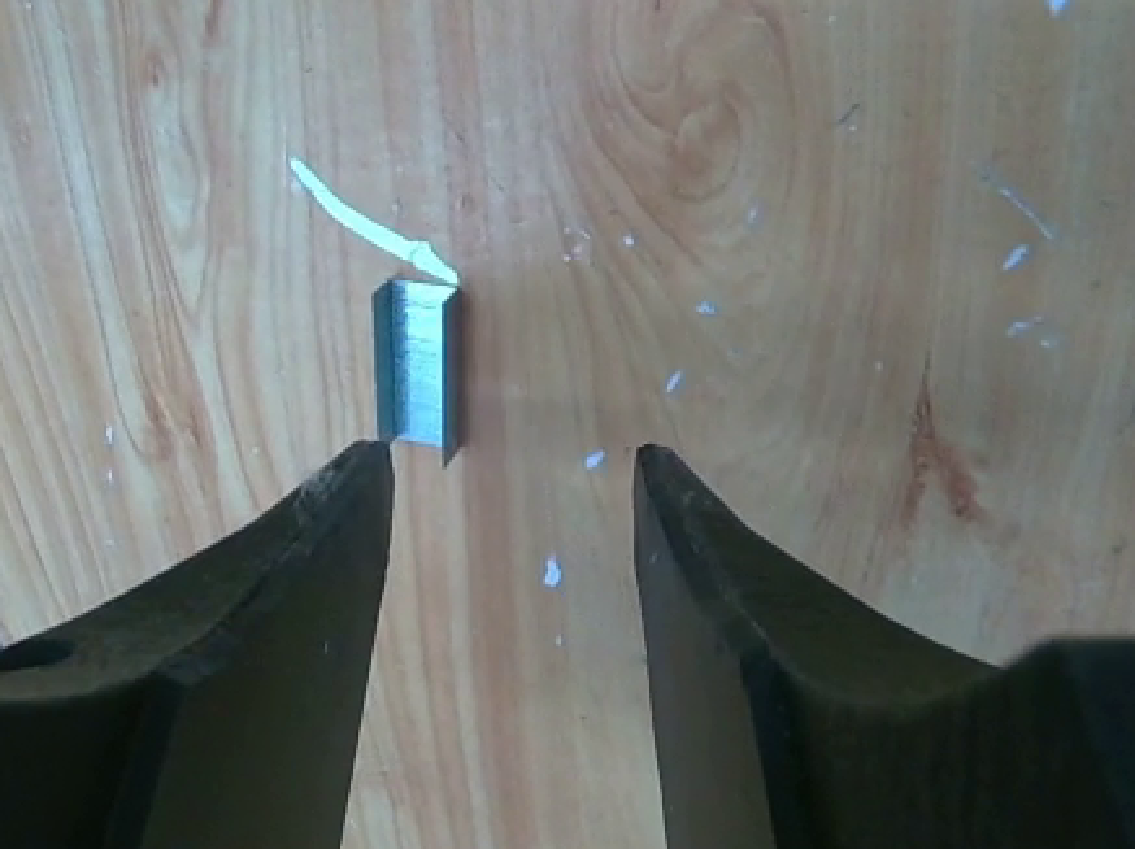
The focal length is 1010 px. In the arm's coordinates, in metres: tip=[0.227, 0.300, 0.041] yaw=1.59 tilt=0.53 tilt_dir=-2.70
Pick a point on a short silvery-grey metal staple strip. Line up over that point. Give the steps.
Short silvery-grey metal staple strip: pixel (419, 364)
Going straight down, the gripper lands at: (551, 393)
Gap right in the image ≈ -0.023 m
Gap up in the image ≈ 0.003 m
Image right, in the arm's axes = (cos(yaw), sin(yaw)) = (cos(1.59), sin(1.59)) = (-0.019, 1.000)
Image up, in the arm's axes = (-sin(yaw), cos(yaw)) = (-1.000, -0.019)
Move = gap right × image right + gap up × image up = -0.023 × (-0.019, 1.000) + 0.003 × (-1.000, -0.019) = (-0.003, -0.023) m
Goal = tip + move = (0.227, 0.300) + (-0.003, -0.023) = (0.224, 0.277) m
Distance to move = √((-0.003)² + (-0.023)²) = 0.023 m
Already lined up (within 0.02 m)? 0.023 ≥ 0.02, so no
